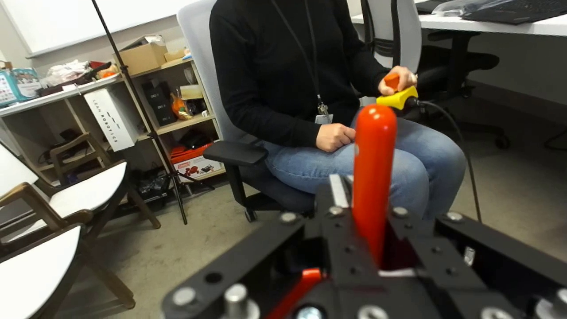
A straight line from the person at (284, 67) to the red spoon handle at (374, 168) would be 833 mm long.
In the real scene, the spot at pixel (392, 251) and the spot at pixel (117, 236) are separated by 2253 mm, point to point.
Of the red spoon handle at (374, 168) and the person at (284, 67), the more remote from the camera is the person.
The depth of the spot at pixel (77, 25) is 2001 mm.
Of the spot at pixel (258, 172) and the spot at pixel (117, 236), the more remote from the camera is the spot at pixel (117, 236).
The distance separating the spot at pixel (201, 188) and the spot at pixel (379, 47) is roughly 1457 mm.
Relative to the camera, the spot at pixel (379, 47) sits at a depth of 1644 mm.
Straight-line distance, the spot at pixel (258, 172) to the spot at pixel (77, 25): 1700 mm.
